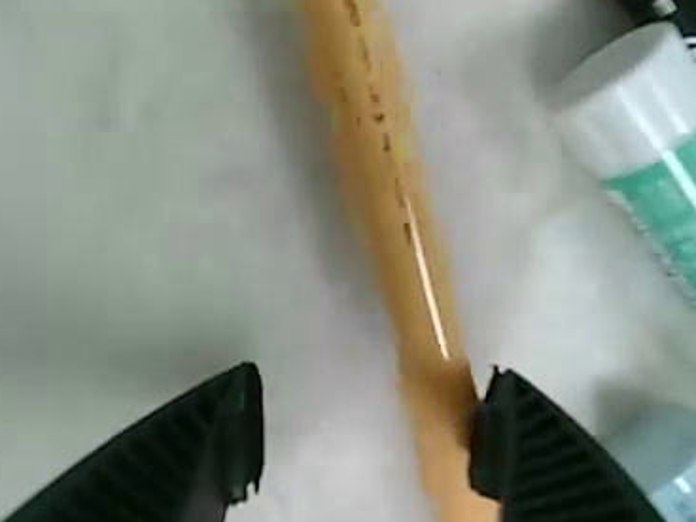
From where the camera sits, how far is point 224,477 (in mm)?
115

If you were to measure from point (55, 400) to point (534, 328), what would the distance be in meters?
0.076

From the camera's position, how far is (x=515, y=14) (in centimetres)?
13.4

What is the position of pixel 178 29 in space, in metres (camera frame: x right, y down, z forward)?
(-0.025, -0.034, 0.123)

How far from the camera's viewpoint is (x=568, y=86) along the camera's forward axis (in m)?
0.131

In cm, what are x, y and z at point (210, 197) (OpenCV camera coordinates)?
(-2.1, -0.9, 12.6)

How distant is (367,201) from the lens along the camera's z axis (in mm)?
123

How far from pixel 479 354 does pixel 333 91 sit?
5.0 cm

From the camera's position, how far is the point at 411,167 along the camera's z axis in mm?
123

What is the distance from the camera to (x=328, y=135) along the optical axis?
131mm

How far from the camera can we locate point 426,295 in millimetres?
126

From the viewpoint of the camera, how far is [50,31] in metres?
0.119

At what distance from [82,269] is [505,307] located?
0.067m

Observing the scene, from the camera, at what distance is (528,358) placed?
14.2 centimetres

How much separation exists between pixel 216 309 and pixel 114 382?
0.060 ft

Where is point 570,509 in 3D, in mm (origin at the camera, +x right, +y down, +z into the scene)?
(28, 31, 108)
